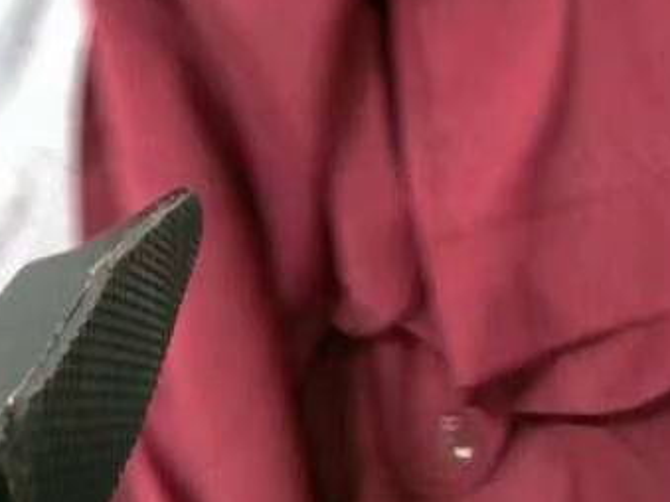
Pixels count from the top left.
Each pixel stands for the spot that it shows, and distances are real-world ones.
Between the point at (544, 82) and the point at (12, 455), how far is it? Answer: ~180 mm
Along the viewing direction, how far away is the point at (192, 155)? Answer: ~192 mm
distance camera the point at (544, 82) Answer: ~207 mm
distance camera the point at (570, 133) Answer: ~207 mm
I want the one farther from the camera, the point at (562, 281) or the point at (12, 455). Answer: The point at (562, 281)
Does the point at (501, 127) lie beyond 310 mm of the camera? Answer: No
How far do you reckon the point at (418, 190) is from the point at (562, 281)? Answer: ~51 mm
